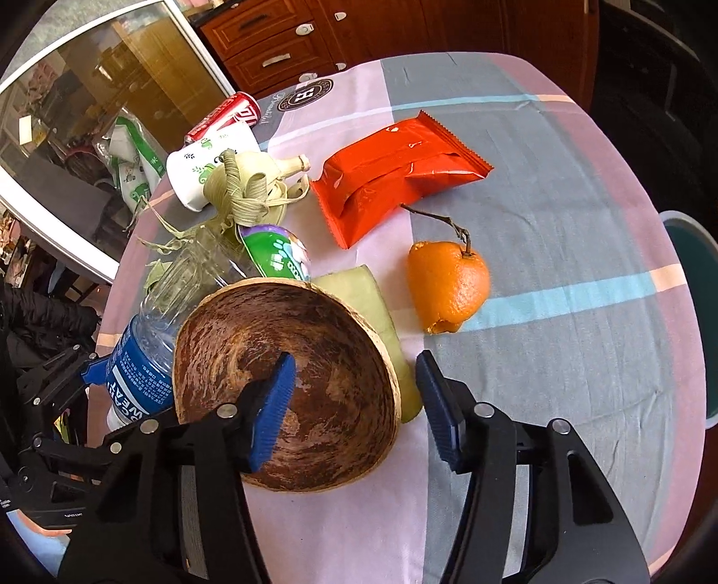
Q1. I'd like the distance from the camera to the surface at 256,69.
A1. Around 81 centimeters.

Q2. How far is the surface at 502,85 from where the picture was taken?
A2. Around 20 centimeters.

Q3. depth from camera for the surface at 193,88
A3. Around 67 centimeters.

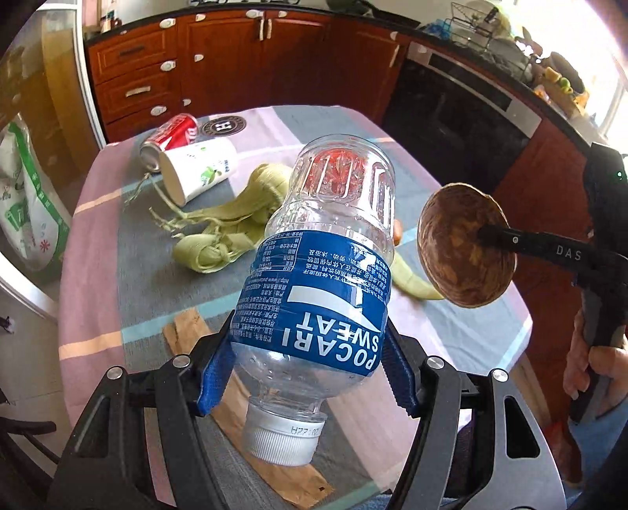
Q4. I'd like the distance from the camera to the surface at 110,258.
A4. Around 21 centimeters.

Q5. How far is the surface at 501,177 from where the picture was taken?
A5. Around 59 centimeters.

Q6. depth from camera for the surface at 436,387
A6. Around 6 centimeters.

